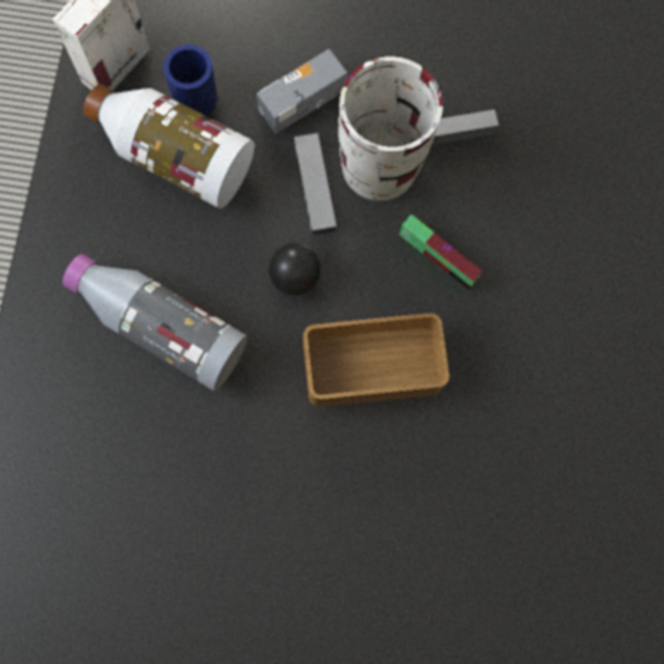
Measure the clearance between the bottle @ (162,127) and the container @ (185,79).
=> 0.4 cm
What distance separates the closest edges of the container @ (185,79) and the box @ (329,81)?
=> 3.6 cm
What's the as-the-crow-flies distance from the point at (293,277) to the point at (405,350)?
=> 11.1 cm
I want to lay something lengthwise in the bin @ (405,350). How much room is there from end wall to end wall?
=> 10.3 cm
